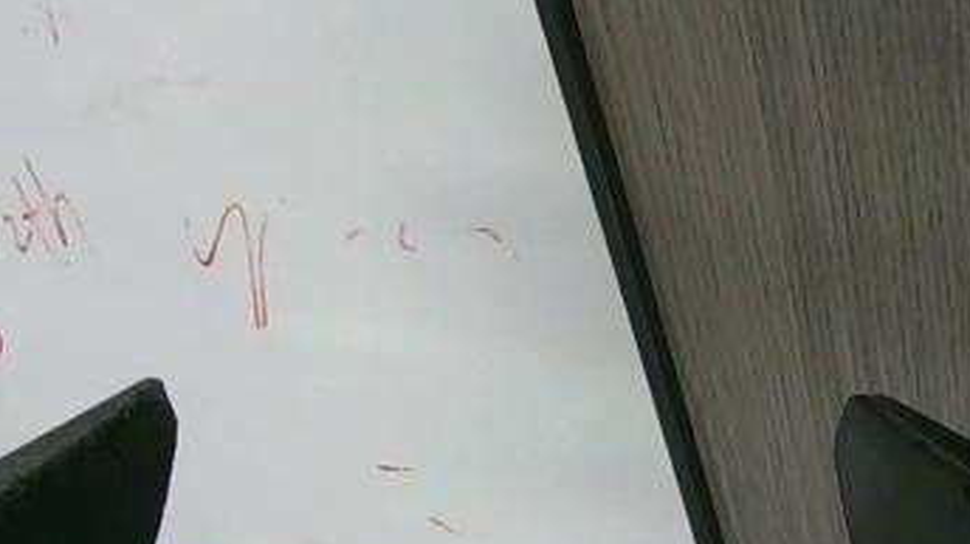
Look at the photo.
[INFO] fingertip-to-white board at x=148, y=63 distance: 8.0 in
